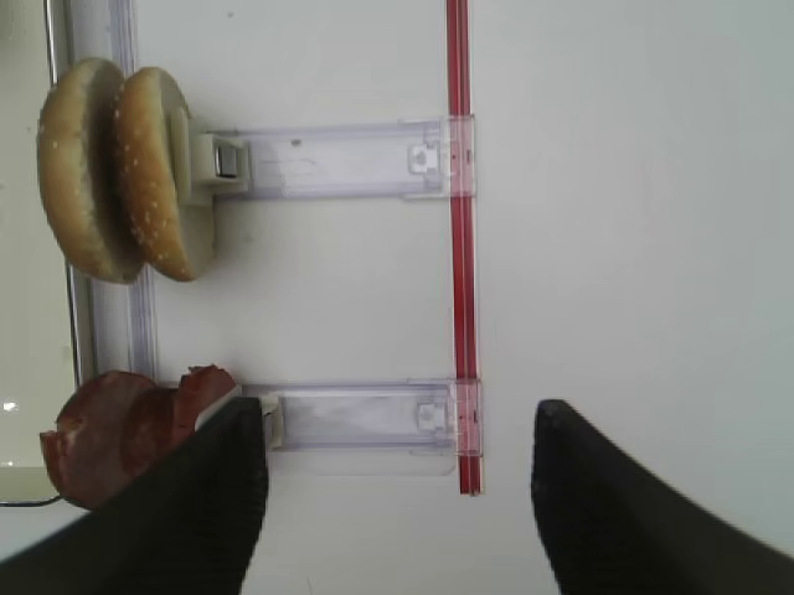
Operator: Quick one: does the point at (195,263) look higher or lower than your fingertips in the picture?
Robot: higher
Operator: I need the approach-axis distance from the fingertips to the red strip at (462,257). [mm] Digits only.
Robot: 180
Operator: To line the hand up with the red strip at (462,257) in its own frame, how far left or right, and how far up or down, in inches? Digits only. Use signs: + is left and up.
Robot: (-1.2, -1.0)
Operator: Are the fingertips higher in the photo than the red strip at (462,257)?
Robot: no
